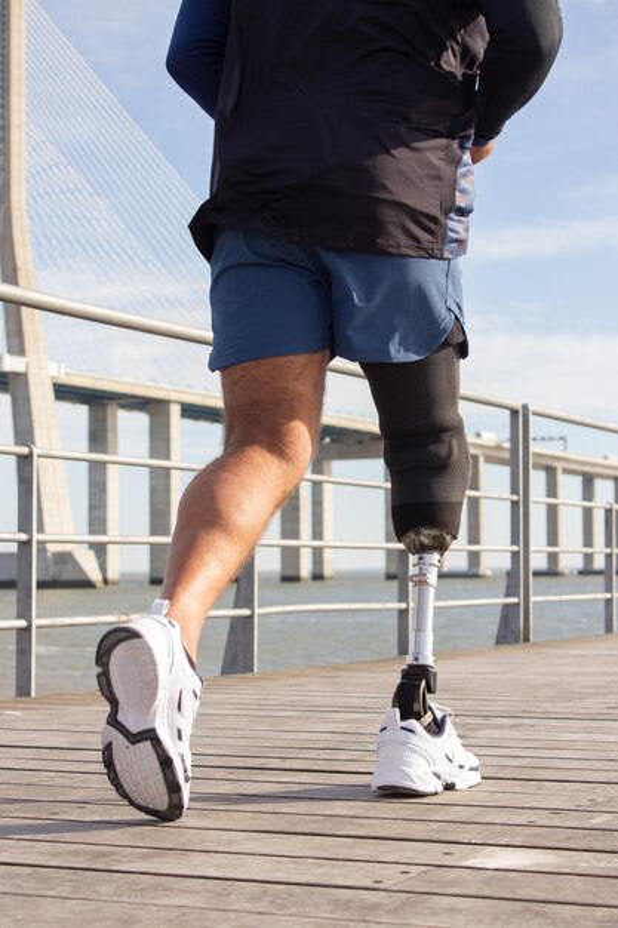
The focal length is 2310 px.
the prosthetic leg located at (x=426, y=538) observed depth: 11.9 ft
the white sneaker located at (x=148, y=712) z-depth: 10.0 ft
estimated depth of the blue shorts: 11.2 ft
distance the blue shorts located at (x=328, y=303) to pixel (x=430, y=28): 1.4 ft
